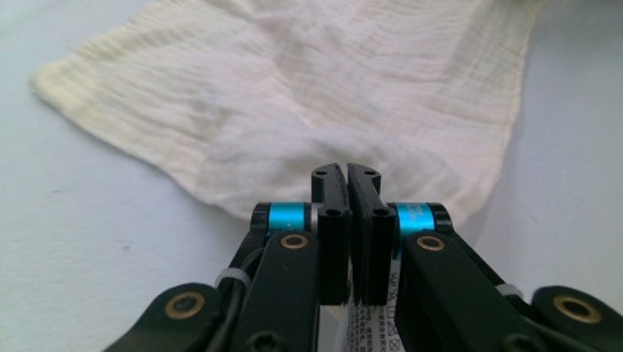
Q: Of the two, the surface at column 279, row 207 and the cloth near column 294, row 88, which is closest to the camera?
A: The surface at column 279, row 207.
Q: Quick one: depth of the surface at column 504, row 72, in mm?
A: 199 mm.
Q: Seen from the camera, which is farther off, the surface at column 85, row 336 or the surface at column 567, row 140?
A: The surface at column 567, row 140.
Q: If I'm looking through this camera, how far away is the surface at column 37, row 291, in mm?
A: 136 mm.
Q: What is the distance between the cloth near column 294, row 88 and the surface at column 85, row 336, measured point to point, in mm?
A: 158 mm.
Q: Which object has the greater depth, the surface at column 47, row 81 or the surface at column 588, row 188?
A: The surface at column 47, row 81.
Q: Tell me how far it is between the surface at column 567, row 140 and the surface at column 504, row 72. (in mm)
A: 56 mm.
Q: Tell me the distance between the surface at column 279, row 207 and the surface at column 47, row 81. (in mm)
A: 221 mm.
